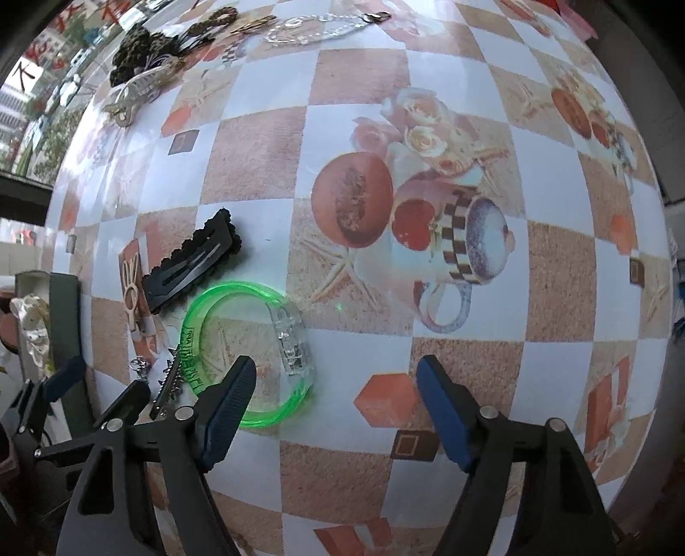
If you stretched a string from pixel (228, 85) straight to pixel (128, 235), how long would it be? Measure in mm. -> 139 millimeters
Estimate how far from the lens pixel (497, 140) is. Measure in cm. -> 11.6 centimeters
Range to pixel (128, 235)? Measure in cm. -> 15.2 centimeters
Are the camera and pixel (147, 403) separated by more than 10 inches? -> no
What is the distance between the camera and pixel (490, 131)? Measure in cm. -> 11.7 centimeters
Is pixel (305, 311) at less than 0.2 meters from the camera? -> yes
